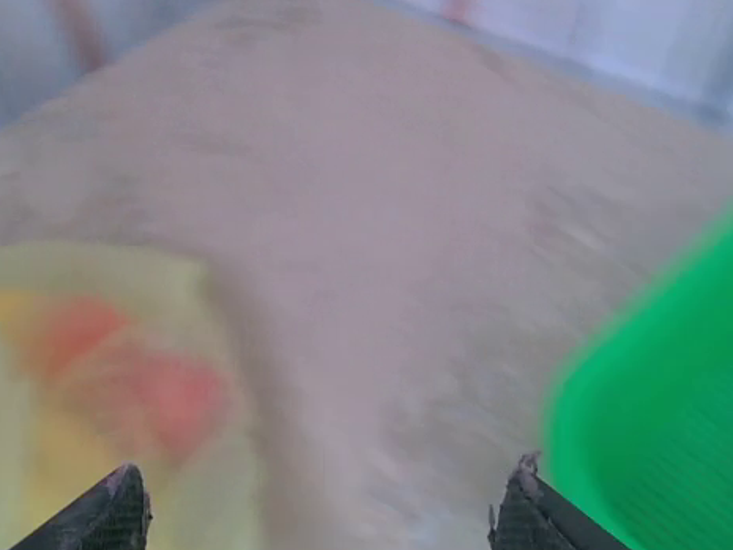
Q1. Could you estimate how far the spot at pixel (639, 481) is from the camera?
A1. 34.2 cm

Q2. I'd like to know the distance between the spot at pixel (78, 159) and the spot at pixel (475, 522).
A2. 44.9 cm

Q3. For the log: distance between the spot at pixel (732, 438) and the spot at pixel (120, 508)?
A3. 36.8 cm

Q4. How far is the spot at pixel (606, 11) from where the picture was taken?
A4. 56.5 cm

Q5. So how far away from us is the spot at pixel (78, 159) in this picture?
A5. 54.4 cm

